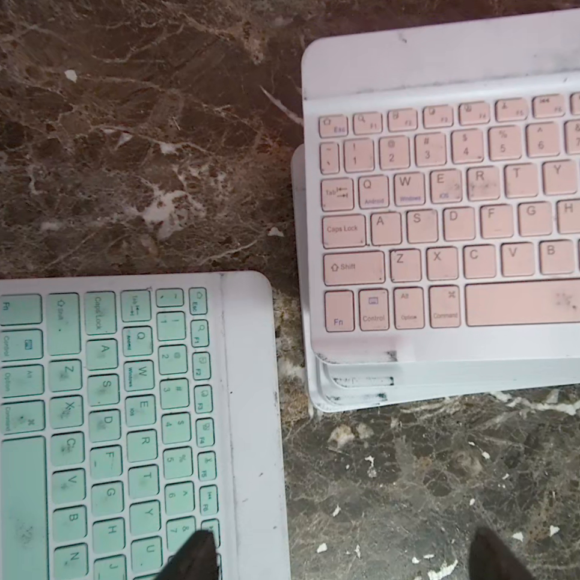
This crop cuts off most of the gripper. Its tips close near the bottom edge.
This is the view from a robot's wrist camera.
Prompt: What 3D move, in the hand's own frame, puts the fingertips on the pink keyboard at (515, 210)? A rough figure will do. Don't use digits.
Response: right: eight centimetres; up: five centimetres; forward: twelve centimetres

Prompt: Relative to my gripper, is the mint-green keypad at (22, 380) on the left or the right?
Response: left

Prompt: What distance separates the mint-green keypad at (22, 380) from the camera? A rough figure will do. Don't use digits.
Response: twenty centimetres

